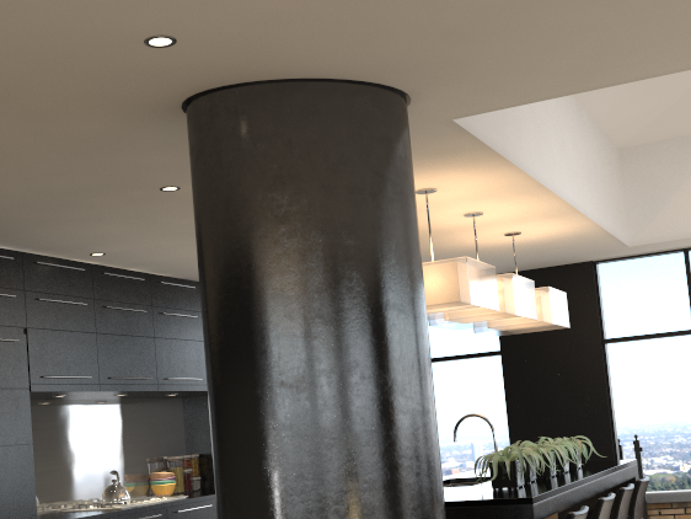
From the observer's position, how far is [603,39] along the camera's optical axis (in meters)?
3.92

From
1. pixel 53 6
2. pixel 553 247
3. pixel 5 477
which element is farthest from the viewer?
pixel 553 247

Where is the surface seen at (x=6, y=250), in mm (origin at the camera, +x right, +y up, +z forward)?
(-2086, 58, 6604)

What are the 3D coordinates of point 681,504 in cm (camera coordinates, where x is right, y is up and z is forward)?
(283, -207, 918)

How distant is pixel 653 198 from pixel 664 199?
9 cm

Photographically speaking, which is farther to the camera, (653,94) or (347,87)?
(653,94)

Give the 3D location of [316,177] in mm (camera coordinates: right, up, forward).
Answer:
(-106, 293, 3957)

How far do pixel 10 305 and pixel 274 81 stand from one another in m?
3.24

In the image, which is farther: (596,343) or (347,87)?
(596,343)

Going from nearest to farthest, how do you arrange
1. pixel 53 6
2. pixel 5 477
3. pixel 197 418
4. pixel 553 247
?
pixel 53 6, pixel 5 477, pixel 553 247, pixel 197 418

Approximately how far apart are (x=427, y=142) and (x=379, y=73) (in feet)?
3.53

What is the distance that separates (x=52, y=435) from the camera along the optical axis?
7749 millimetres

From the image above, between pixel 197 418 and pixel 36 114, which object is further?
pixel 197 418

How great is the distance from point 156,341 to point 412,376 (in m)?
4.28

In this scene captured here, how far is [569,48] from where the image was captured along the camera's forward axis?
3975 mm

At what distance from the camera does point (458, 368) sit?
33.1 feet

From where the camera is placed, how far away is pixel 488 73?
4155 millimetres

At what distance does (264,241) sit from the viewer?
153 inches

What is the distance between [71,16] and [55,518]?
4558 millimetres

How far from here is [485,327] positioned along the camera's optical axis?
24.7ft

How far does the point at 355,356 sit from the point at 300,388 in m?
0.23

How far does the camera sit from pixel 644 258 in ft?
31.3

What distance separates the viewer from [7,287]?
6.54 m
